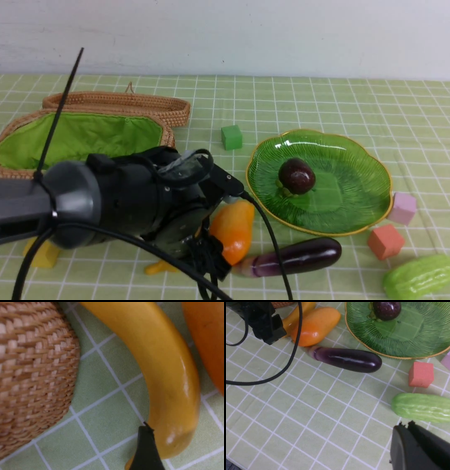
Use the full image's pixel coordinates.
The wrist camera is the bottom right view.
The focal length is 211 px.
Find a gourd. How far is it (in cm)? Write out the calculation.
Pixel: (428, 407)
Edges: (427, 421), (431, 394)
Apparent size = √((431 − 427)² + (421 − 394)²) = 27 px
Actual size ≈ 4.6 cm
Distance from the camera = focal length × actual size / apparent size = 211 × 4.6 / 27 = 35.9 cm
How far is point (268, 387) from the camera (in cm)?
44.6
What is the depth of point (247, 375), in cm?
46.3
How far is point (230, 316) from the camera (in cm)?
54.3
